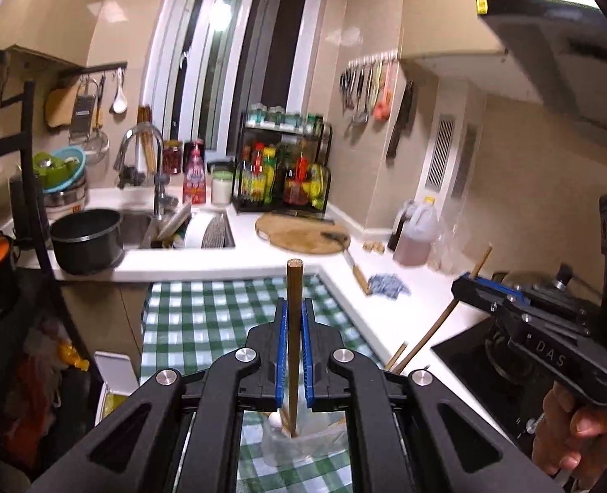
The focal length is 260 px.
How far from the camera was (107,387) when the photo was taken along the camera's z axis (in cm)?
63.1

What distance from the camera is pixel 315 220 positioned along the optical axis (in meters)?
1.031

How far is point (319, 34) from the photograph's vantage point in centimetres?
91.8

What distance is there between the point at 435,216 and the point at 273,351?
33.38 inches

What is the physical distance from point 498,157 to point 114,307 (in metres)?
1.361

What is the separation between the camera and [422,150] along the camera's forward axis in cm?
84.1

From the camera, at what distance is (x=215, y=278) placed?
65.7cm

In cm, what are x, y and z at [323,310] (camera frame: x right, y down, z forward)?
(5.1, 16.5, 63.9)

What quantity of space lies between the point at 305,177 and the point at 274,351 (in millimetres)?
1042

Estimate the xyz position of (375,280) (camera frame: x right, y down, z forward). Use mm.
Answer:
(193, 91, 667)

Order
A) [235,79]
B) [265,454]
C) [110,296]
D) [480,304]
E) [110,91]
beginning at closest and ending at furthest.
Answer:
[480,304] < [265,454] < [110,296] < [110,91] < [235,79]

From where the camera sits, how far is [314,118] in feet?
3.361

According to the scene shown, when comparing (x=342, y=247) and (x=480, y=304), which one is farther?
(x=342, y=247)

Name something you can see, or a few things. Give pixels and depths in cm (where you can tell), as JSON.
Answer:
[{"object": "wooden chopstick", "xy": [294, 303], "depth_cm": 11.0}, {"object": "clear plastic utensil cup", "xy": [295, 448]}]

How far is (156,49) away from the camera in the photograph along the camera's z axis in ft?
2.459

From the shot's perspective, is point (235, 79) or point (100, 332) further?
point (235, 79)

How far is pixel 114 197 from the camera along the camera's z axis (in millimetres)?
908

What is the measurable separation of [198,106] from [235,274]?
2.778 ft
